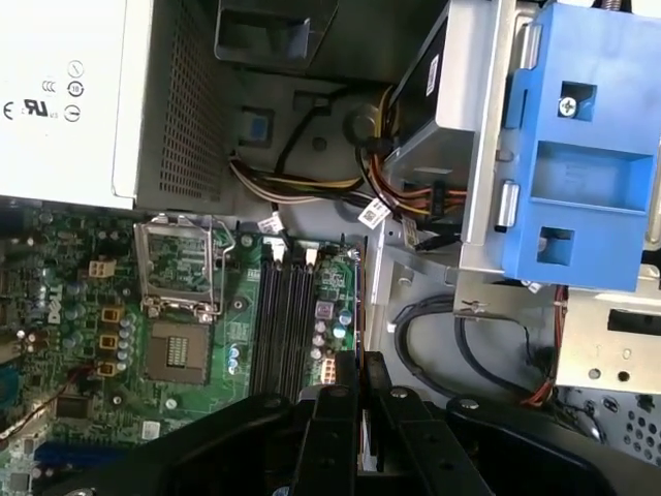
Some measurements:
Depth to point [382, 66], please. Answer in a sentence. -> The distance from the camera to point [382, 66] is 22.9 centimetres.
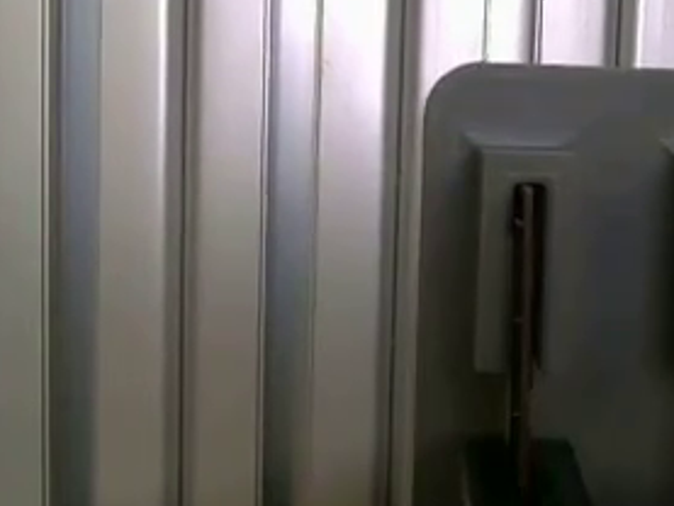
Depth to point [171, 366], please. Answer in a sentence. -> The distance from the camera to point [171, 366] is 18.3 centimetres.
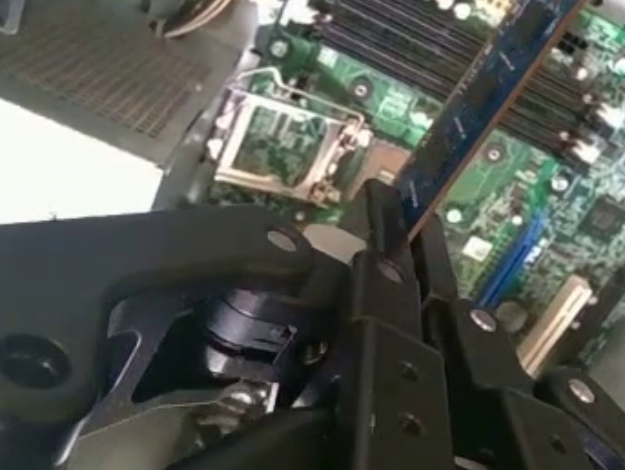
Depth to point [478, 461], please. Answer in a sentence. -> The distance from the camera to point [478, 461] is 9.1 centimetres.
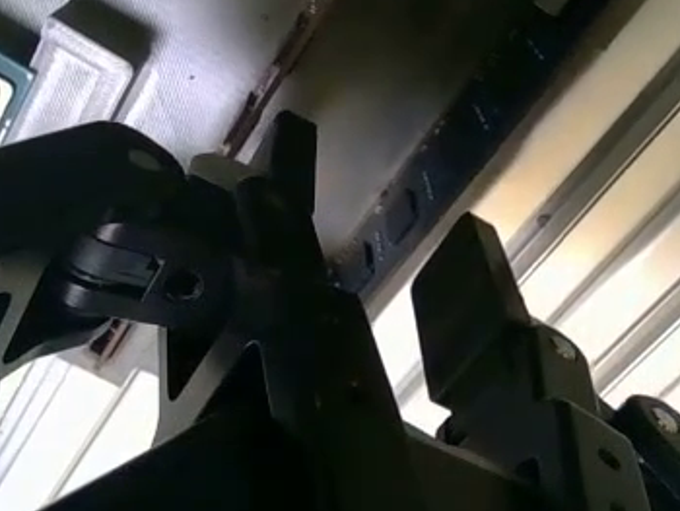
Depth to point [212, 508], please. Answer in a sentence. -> The distance from the camera to point [212, 508] is 7.2 centimetres.
